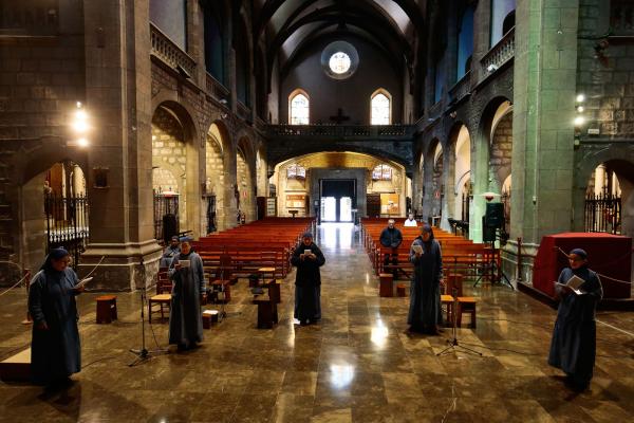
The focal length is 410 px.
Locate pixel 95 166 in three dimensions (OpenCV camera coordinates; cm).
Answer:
(-503, -102, 931)

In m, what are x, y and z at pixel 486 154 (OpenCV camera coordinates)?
(5.61, -1.87, 13.55)

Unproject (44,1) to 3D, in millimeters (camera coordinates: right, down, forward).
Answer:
(-6402, -4935, 9641)

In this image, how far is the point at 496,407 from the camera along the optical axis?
422 centimetres

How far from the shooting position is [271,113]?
27.9 m

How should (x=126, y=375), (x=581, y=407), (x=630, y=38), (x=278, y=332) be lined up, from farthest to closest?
(x=630, y=38) → (x=278, y=332) → (x=126, y=375) → (x=581, y=407)

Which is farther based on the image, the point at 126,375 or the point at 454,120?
the point at 454,120

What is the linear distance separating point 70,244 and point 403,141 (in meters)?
19.4

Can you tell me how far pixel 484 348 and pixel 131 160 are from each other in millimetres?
8258

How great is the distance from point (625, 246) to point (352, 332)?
5.40 m

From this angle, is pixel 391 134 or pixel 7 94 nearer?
pixel 7 94

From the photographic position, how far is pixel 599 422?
3.96m

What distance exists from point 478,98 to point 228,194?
10972mm

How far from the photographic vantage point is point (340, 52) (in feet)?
98.4

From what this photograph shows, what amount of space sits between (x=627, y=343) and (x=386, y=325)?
3542 mm

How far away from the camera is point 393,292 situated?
9281 mm

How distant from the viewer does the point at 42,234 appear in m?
10.5

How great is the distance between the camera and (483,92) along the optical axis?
13.2m

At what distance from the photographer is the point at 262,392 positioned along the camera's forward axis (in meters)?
4.52

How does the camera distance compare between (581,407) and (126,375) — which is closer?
(581,407)

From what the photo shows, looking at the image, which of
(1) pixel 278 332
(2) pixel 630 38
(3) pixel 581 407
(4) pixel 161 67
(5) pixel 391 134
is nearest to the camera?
(3) pixel 581 407

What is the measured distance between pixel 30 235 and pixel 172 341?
6.72m

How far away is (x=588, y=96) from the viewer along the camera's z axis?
30.1 feet
